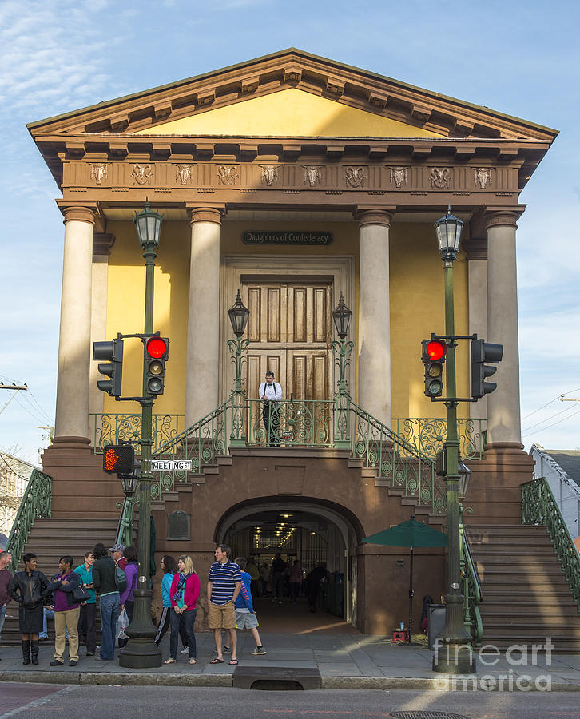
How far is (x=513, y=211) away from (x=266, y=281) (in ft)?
21.3

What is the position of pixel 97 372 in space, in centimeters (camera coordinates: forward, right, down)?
(2317, -459, 31)

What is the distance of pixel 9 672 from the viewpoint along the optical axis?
12.8 meters

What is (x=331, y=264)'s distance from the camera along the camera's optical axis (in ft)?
81.5

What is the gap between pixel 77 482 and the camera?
2048 centimetres

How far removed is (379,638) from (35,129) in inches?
528

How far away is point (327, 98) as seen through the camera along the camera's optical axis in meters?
23.2

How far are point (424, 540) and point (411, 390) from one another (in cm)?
756

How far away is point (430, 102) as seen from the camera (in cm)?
2259

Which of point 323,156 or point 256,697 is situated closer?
point 256,697

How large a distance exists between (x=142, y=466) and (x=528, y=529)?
8913 millimetres

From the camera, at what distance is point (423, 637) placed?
1792 cm

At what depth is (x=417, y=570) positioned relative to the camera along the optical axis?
736 inches

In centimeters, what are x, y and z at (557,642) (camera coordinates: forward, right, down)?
(1644, 451, 478)

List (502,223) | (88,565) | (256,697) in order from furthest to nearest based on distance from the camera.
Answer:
(502,223) > (88,565) > (256,697)

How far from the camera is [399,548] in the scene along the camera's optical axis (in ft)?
61.7

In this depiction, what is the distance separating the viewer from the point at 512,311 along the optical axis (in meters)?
21.8

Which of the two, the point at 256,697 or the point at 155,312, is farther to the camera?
the point at 155,312

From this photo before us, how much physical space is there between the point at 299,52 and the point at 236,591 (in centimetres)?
1363

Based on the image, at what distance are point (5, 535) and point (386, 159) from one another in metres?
42.8

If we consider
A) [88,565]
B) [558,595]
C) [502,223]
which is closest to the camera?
[88,565]

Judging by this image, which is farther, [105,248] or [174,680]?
[105,248]

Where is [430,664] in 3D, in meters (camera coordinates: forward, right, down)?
(14.24, 2.05, 4.46)
